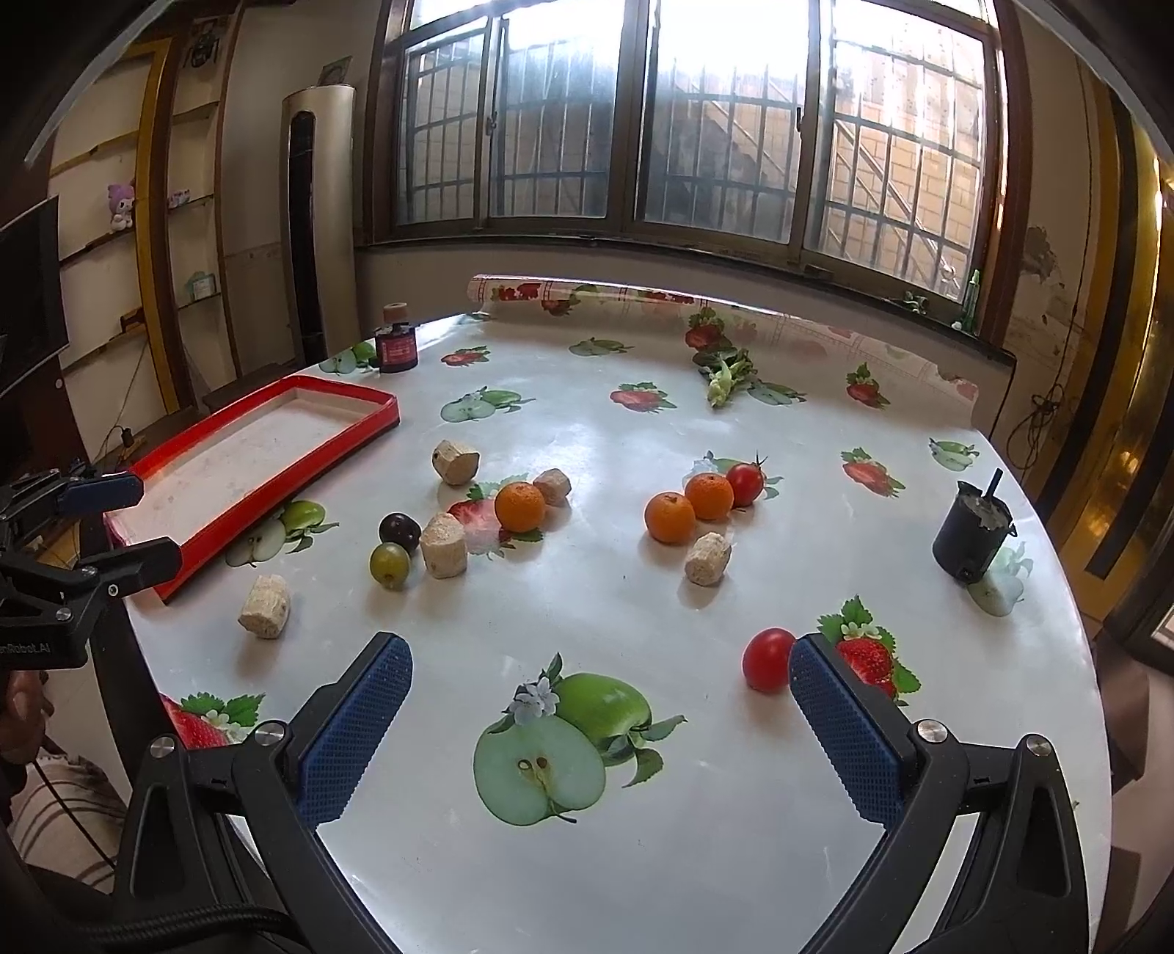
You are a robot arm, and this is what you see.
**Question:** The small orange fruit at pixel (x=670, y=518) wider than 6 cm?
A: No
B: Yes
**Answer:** A

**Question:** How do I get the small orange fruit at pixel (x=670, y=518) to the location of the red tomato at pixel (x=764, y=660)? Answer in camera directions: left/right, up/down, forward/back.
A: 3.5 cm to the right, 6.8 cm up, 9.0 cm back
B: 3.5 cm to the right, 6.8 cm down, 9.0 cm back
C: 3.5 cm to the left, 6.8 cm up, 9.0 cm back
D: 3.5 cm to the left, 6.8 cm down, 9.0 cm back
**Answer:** B

